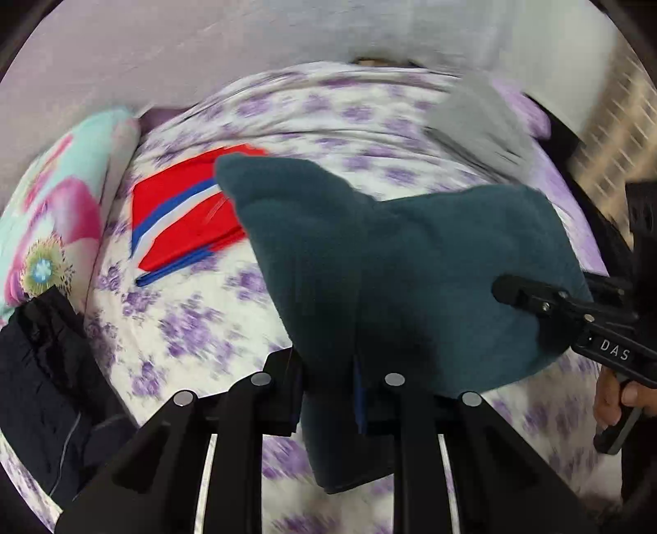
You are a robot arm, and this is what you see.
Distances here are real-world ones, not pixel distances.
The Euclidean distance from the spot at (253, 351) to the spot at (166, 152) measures 39.9cm.
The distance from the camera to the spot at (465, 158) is 40.9cm.
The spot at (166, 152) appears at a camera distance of 36.9cm.
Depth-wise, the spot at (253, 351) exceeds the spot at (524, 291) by 12.8cm.
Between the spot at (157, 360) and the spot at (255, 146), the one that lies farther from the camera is the spot at (255, 146).
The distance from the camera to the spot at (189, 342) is 24.1cm.
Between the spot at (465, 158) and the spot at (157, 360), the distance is 59.5cm.
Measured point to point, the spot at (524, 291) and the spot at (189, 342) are 30.2cm apart.
